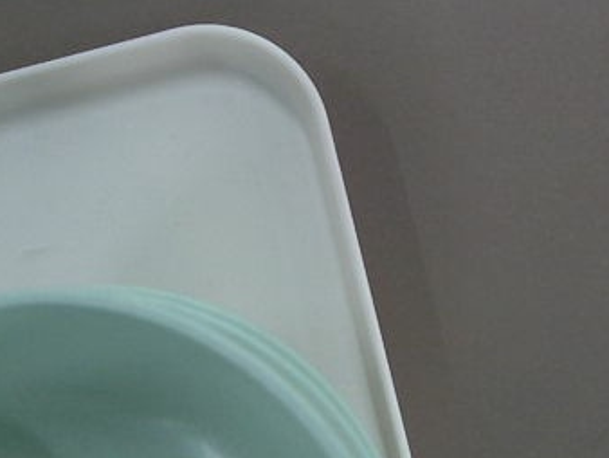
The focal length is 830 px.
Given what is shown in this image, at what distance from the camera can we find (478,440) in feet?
0.767

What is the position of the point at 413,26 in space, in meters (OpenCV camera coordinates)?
(0.031, -0.059, 0.237)

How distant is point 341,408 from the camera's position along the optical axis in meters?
0.232

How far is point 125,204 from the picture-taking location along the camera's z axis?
0.241 m

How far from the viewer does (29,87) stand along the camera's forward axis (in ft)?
0.795

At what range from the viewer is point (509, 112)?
0.770 feet

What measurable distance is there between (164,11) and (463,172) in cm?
9.9

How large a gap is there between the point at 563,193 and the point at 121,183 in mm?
126

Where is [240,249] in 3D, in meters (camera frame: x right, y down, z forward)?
(-0.018, 0.006, 0.238)

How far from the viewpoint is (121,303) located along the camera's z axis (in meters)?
0.212

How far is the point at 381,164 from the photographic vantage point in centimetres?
23.7

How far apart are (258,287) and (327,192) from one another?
33 mm

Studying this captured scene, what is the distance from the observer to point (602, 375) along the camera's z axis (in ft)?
0.758

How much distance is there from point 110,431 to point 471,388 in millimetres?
99

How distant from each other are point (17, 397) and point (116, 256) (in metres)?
0.046

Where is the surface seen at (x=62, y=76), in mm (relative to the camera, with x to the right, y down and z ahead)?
(-70, -44, 241)

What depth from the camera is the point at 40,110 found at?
244mm

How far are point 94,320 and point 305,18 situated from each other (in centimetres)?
10.3
